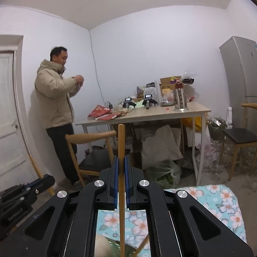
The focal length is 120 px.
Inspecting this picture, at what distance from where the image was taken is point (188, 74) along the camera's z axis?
154.1cm

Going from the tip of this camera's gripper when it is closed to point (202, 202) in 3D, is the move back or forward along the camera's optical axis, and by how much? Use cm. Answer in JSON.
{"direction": "forward", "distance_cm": 17.1}

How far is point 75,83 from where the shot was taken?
0.964 meters

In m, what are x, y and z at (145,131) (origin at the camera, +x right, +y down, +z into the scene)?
(0.214, 0.044, 1.551)

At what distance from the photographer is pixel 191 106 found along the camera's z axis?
3.044 feet

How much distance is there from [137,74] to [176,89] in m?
1.434

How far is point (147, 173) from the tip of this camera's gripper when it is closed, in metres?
1.164

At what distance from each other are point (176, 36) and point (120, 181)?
2.428 m

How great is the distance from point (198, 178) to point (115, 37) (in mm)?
2687

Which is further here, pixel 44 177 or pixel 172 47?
pixel 172 47

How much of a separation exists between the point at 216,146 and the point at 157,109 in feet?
2.946

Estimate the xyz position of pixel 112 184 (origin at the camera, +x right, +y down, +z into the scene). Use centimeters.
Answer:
(-1.1, 3.9, 7.8)

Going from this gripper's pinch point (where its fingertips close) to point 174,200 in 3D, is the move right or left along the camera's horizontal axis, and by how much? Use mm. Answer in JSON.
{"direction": "right", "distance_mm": 34}

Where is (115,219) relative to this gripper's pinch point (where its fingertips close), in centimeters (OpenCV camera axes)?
(-3.5, 27.1, 20.1)

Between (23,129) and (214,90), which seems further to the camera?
(214,90)

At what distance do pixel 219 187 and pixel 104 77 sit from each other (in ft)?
8.131

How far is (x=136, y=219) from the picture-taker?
315 mm

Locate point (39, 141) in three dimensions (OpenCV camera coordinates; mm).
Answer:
(-1043, 147, 1139)

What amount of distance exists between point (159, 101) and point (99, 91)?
4.951 feet

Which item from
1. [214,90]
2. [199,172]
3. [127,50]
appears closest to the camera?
[199,172]

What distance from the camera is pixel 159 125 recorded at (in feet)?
5.594

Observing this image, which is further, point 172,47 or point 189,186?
point 172,47

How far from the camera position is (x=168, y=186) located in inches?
37.86

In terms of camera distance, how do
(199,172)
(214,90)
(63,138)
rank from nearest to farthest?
(199,172) < (63,138) < (214,90)

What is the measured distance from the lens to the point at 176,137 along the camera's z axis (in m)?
1.445

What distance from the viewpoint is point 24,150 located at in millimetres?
1109

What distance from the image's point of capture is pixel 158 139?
141.1 cm
